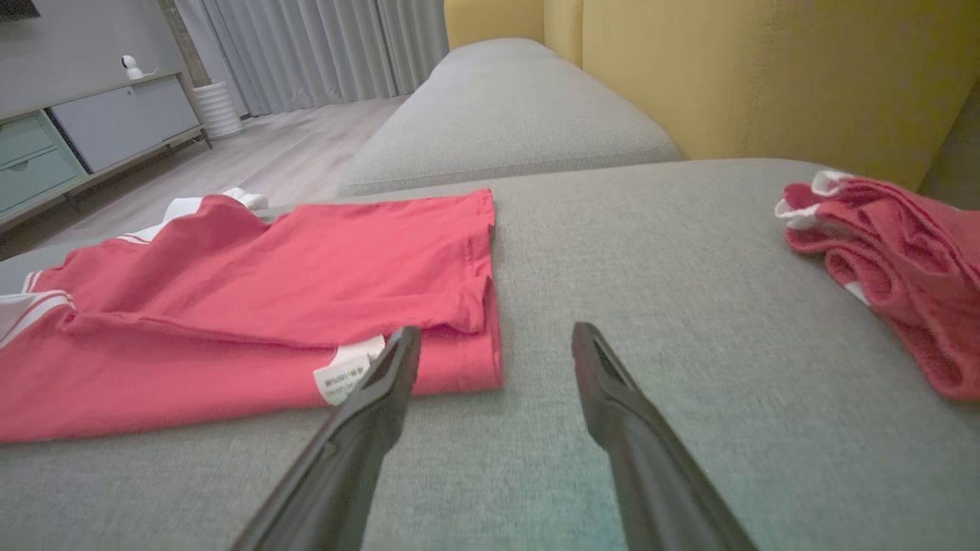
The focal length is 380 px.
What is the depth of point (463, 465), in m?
0.150
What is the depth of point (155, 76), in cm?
211.0
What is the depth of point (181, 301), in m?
0.240
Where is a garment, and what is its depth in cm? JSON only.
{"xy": [226, 331], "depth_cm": 20.4}
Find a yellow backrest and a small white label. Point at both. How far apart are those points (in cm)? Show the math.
Yellow backrest: at (818, 81), depth ≈ 42.4 cm
Small white label: at (334, 377), depth ≈ 16.8 cm
Difference across the image ≈ 54.4 cm
Depth difference = 42.4 − 16.8 = 25.6 cm
Distance = √(difference across the image² + depth difference²) = √(54.4² + 25.6²) = 60.1 cm
